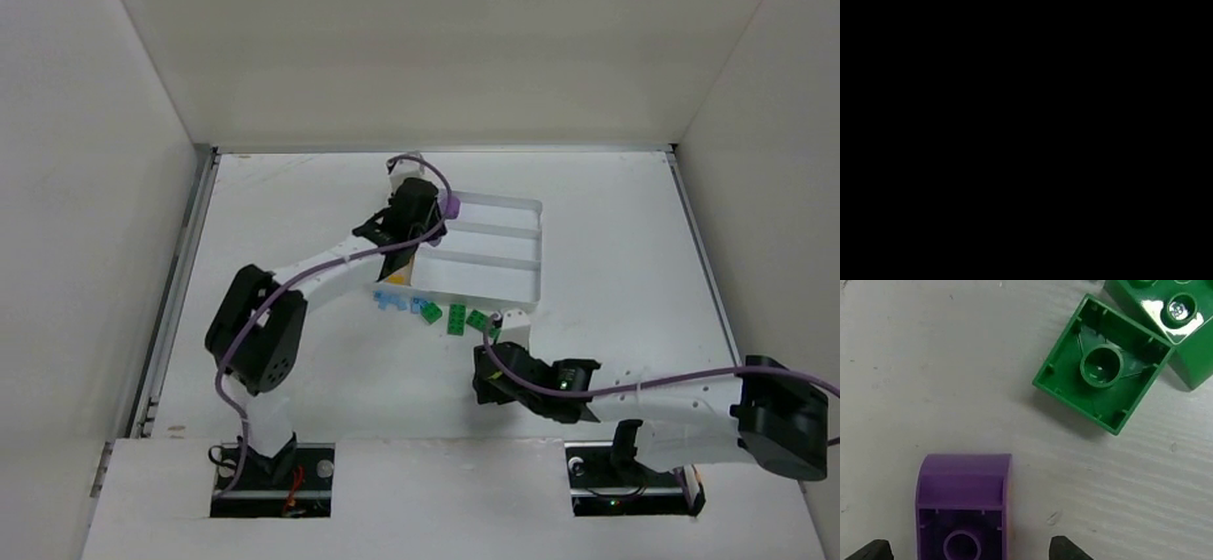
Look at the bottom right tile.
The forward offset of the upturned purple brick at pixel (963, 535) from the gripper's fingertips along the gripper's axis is 1 centimeter.
